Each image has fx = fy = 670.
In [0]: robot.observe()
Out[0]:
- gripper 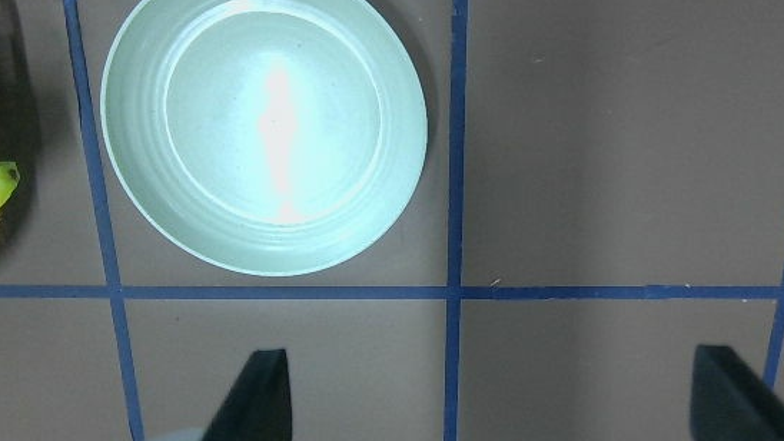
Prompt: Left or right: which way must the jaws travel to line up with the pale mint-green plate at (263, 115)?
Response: Left.

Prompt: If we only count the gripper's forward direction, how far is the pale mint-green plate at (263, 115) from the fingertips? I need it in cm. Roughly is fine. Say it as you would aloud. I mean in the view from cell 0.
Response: Twenty-eight centimetres.

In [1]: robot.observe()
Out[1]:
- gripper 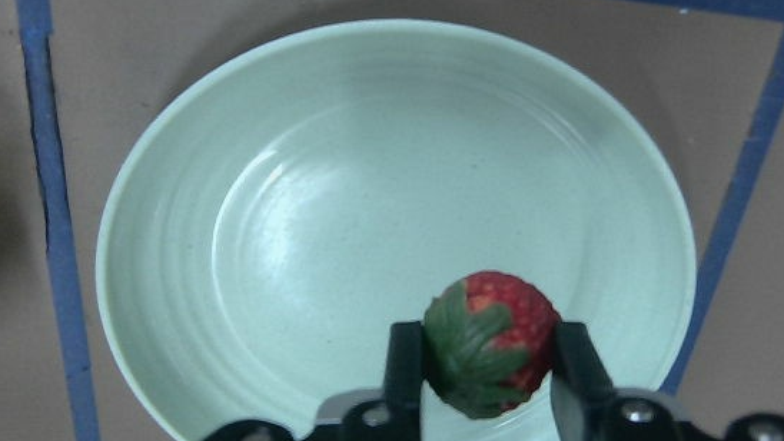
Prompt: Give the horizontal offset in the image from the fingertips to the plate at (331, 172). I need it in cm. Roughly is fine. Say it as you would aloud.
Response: Five centimetres to the left.

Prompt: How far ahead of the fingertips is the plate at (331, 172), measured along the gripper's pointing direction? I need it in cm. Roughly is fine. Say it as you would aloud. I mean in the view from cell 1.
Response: Seven centimetres.

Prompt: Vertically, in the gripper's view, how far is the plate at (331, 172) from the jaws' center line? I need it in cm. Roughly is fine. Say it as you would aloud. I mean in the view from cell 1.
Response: Three centimetres up.

